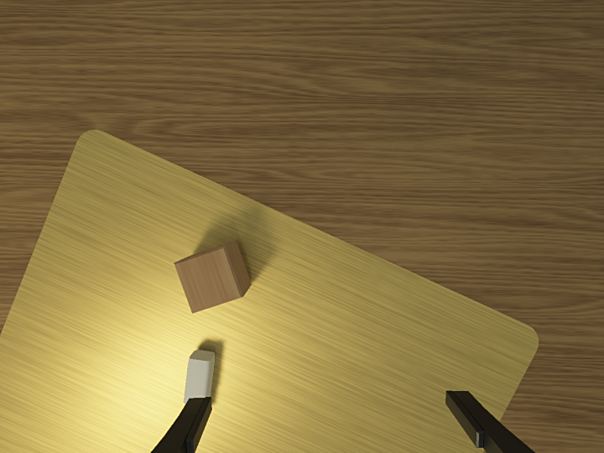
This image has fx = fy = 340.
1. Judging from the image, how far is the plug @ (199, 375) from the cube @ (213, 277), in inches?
3.4 inches
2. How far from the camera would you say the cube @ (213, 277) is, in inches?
9.1 inches
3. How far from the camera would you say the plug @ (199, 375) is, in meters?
0.258 meters
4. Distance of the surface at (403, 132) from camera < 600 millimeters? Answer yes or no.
yes
